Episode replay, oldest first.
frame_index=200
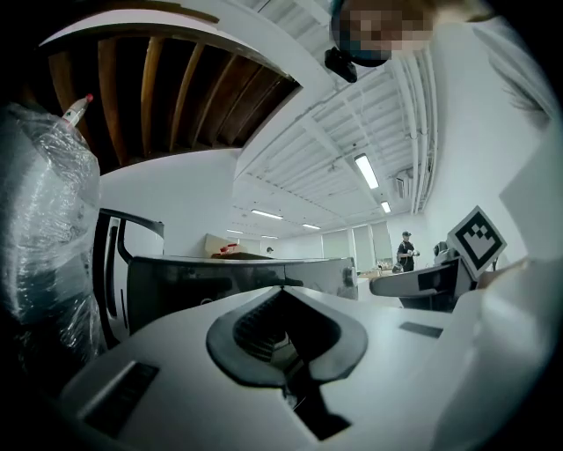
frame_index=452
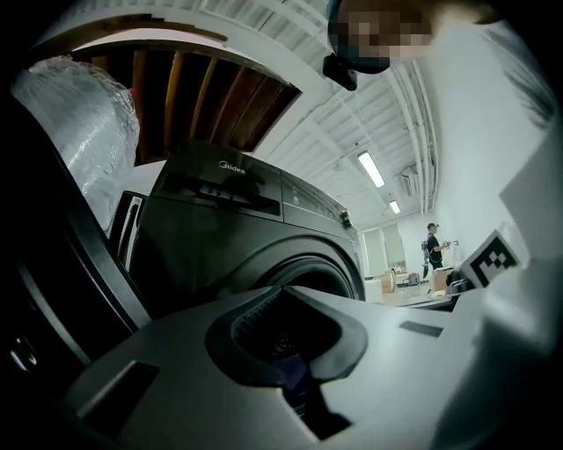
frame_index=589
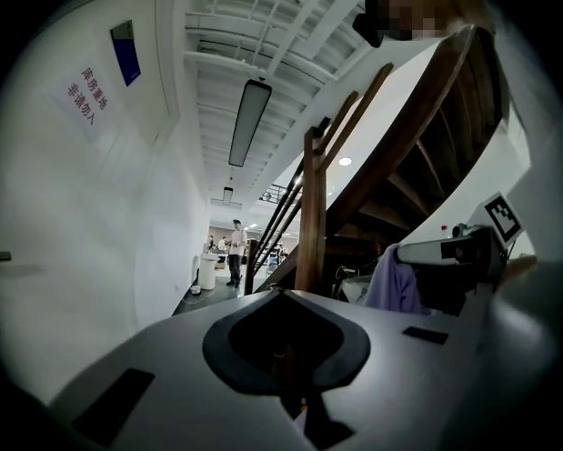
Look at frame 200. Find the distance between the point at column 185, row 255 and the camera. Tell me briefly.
That's 1.21 m.
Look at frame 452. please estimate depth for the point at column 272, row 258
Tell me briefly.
Approximately 0.21 m.
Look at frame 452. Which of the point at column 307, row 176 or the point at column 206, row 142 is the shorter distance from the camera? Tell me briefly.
The point at column 206, row 142, it seems.
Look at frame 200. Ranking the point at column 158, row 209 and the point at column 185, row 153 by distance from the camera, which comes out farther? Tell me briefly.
The point at column 185, row 153, by depth.
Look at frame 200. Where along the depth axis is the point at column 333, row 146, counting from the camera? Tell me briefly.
Roughly 1.74 m.
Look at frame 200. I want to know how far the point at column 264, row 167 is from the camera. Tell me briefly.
The depth is 2.49 m.
